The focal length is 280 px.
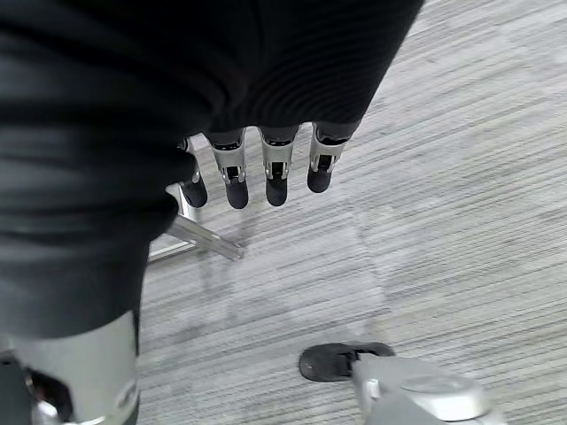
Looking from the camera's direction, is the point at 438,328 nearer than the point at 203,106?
No

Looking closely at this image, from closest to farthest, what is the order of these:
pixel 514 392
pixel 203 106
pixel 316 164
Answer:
pixel 203 106 → pixel 316 164 → pixel 514 392

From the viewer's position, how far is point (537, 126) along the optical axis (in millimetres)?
574

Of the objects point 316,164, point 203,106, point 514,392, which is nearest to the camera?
point 203,106

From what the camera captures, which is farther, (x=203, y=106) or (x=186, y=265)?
(x=186, y=265)

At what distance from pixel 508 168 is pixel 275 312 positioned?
0.556 m

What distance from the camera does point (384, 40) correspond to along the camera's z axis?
5.8cm

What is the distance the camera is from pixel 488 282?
0.529 metres

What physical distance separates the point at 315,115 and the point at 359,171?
0.572 meters

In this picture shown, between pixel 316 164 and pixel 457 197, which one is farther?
pixel 457 197

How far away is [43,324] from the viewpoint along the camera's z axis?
0.157 feet

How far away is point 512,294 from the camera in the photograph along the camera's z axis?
518mm

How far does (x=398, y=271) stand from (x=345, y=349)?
187 mm

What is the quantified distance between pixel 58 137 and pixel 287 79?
50mm

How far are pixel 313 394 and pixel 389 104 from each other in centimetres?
64.3

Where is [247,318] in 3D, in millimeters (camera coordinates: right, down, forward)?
(-47, 195, 593)

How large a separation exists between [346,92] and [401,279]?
55.5 centimetres

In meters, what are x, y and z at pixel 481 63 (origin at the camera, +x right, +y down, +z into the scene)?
(0.480, -0.370, 0.632)

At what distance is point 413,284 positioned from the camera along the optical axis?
0.549m

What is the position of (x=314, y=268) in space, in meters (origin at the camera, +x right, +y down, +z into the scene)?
(0.093, 0.090, 0.589)

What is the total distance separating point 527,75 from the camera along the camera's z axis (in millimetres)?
603

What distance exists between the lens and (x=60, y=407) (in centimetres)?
5.6

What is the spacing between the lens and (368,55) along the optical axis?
6.2 centimetres
